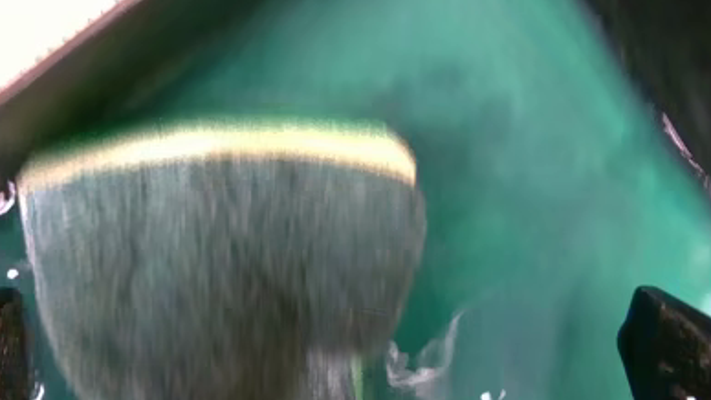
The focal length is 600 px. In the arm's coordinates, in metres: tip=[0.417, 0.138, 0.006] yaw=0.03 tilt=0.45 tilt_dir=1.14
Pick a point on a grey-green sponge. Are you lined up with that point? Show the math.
Grey-green sponge: at (220, 276)
Going straight down, the gripper lands at: (323, 322)
Offset right in the image ≈ -0.017 m
Offset up in the image ≈ 0.012 m
Image right, in the arm's axes = (cos(yaw), sin(yaw)) = (cos(0.03), sin(0.03)) = (1.000, 0.030)
Image up, in the arm's axes = (-sin(yaw), cos(yaw)) = (-0.030, 1.000)
Move = offset right × image right + offset up × image up = -0.017 × (1.000, 0.030) + 0.012 × (-0.030, 1.000) = (-0.017, 0.011) m
Target = tip + move = (0.417, 0.138) + (-0.017, 0.011) = (0.400, 0.149) m
Distance to move = √((-0.017)² + 0.011²) = 0.02025 m
Lined up (within 0.02 m)? 0.02025 ≥ 0.02, so no
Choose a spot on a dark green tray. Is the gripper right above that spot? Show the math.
Dark green tray: at (512, 72)
Going straight down, the gripper lands at: (323, 322)
Offset right in the image ≈ 0.039 m
Offset up in the image ≈ 0.041 m
Image right, in the arm's axes = (cos(yaw), sin(yaw)) = (cos(0.03), sin(0.03)) = (1.000, 0.030)
Image up, in the arm's axes = (-sin(yaw), cos(yaw)) = (-0.030, 1.000)
Move = offset right × image right + offset up × image up = 0.039 × (1.000, 0.030) + 0.041 × (-0.030, 1.000) = (0.038, 0.042) m
Target = tip + move = (0.417, 0.138) + (0.038, 0.042) = (0.455, 0.180) m
Distance to move = √(0.038² + 0.042²) = 0.057 m
Lined up (within 0.02 m)? 0.057 ≥ 0.02, so no
